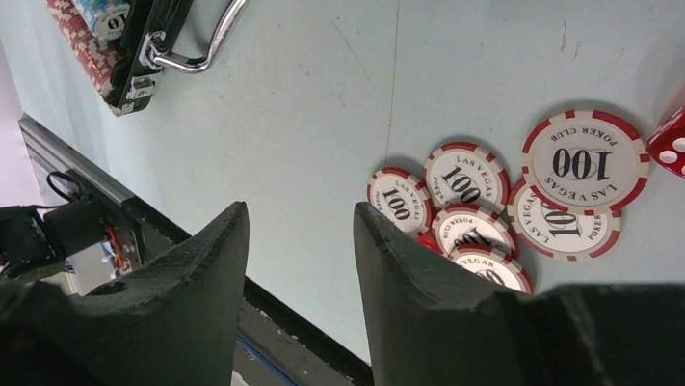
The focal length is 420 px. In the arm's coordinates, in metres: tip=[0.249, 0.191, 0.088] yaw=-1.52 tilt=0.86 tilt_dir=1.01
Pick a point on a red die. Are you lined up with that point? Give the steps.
Red die: at (676, 144)
Where the gripper would land if it went straight down: (414, 143)
Offset right in the picture ≈ 0.093 m
Offset up in the picture ≈ 0.029 m
Picture right, in the arm's axes = (cos(yaw), sin(yaw)) = (cos(-1.52), sin(-1.52)) = (0.051, -0.999)
Picture up, in the arm's axes = (-sin(yaw), cos(yaw)) = (0.999, 0.051)
Move = offset right × picture right + offset up × picture up = 0.093 × (0.051, -0.999) + 0.029 × (0.999, 0.051) = (0.034, -0.091) m
Goal = tip + move = (0.249, 0.191) + (0.034, -0.091) = (0.283, 0.100) m
Length of the move = √(0.034² + (-0.091)²) = 0.097 m
Lined up (within 0.02 m)? 0.097 ≥ 0.02, so no
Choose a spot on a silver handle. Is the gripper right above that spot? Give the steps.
Silver handle: at (160, 57)
Where the gripper would land if it went straight down: (414, 143)
Offset right in the picture ≈ -0.175 m
Offset up in the picture ≈ 0.024 m
Picture right, in the arm's axes = (cos(yaw), sin(yaw)) = (cos(-1.52), sin(-1.52)) = (0.051, -0.999)
Picture up, in the arm's axes = (-sin(yaw), cos(yaw)) = (0.999, 0.051)
Move = offset right × picture right + offset up × picture up = -0.175 × (0.051, -0.999) + 0.024 × (0.999, 0.051) = (0.015, 0.176) m
Goal = tip + move = (0.249, 0.191) + (0.015, 0.176) = (0.264, 0.367) m
Length of the move = √(0.015² + 0.176²) = 0.177 m
Lined up (within 0.02 m)? 0.177 ≥ 0.02, so no
